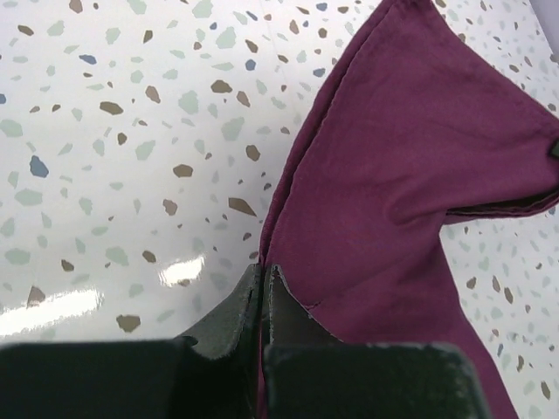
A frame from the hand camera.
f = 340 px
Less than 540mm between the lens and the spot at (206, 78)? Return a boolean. true
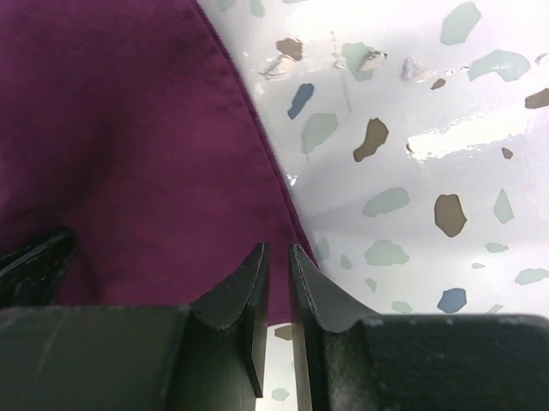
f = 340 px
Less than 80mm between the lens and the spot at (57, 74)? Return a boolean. false
